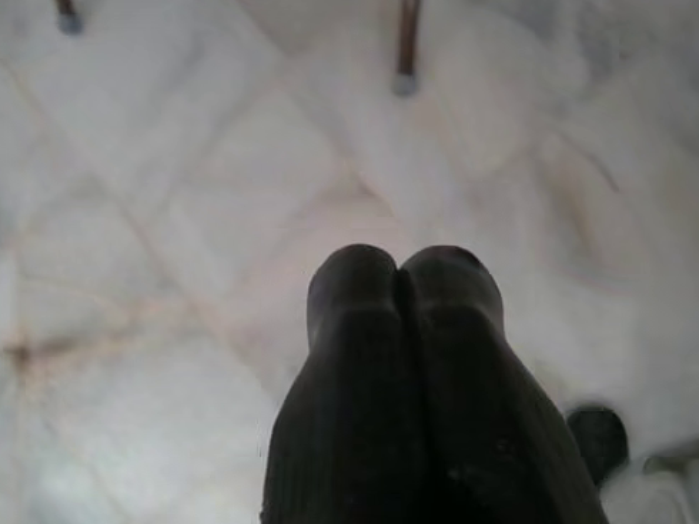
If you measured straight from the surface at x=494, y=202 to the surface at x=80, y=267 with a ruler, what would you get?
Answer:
496 mm.
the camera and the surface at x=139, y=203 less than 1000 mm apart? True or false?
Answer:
True.
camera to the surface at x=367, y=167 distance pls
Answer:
648 mm.
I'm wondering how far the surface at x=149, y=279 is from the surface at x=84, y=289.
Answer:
86 mm.
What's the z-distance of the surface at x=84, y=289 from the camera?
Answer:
702 mm.
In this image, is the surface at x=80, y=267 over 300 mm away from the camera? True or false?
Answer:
True.
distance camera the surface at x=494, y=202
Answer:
622 mm.
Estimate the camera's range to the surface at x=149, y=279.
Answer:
687 mm.
